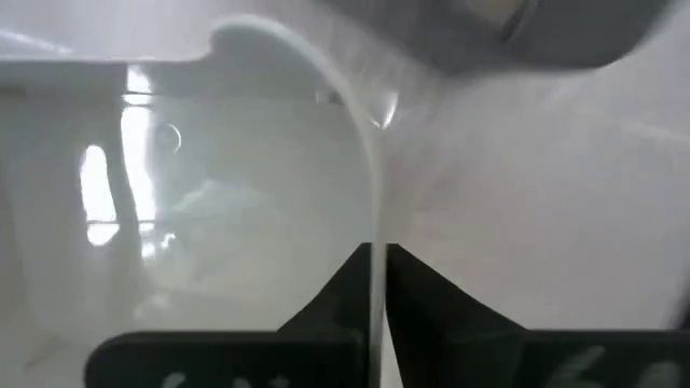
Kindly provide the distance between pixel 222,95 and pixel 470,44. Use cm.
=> 12.8 centimeters
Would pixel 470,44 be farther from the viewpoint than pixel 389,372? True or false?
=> False
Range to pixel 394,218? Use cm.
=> 19.3 centimeters
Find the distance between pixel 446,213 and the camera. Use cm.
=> 19.3 centimeters
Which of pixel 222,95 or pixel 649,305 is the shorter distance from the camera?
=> Pixel 222,95
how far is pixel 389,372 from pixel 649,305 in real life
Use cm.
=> 16.1 centimeters
